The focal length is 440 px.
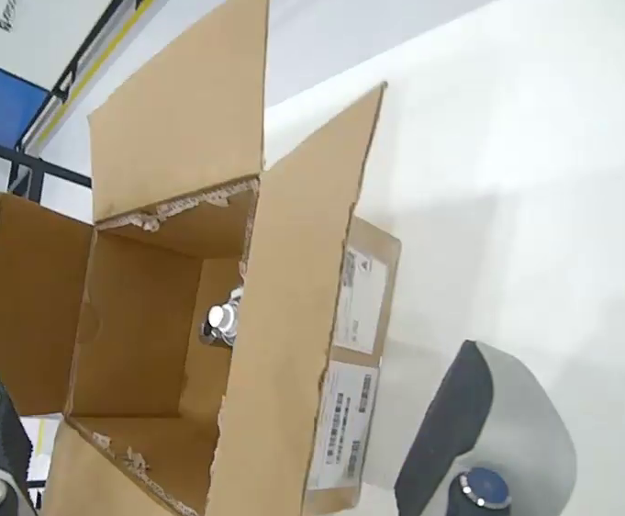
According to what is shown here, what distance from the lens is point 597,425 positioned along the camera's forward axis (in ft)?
0.895

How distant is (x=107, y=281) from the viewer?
19.72 inches

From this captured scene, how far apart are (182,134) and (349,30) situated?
50.28 inches

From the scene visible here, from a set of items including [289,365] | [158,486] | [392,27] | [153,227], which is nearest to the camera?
[289,365]

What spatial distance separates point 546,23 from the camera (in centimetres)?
36.5

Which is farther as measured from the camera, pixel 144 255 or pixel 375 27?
pixel 375 27

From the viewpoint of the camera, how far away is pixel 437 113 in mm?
411

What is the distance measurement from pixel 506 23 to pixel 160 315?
1.505 feet

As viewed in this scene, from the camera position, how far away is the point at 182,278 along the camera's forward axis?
570 millimetres

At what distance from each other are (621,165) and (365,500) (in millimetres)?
302

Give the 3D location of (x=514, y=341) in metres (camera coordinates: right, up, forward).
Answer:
(0.136, -0.059, 0.318)

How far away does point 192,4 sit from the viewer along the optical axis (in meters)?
2.347

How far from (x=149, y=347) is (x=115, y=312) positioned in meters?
0.063

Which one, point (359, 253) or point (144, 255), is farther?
point (144, 255)

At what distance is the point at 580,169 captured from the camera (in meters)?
0.322

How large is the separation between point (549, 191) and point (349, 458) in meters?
0.242

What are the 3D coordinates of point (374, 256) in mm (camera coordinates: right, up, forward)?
(48, -3, 379)

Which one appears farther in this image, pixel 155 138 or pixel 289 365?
pixel 155 138

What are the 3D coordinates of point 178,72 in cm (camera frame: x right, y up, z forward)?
(-10.8, 14.5, 35.9)

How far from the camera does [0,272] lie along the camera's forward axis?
431 mm

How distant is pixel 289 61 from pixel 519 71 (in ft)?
4.625

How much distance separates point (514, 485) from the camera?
0.247ft

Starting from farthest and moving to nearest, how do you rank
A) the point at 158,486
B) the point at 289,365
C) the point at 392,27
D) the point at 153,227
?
the point at 392,27
the point at 153,227
the point at 158,486
the point at 289,365
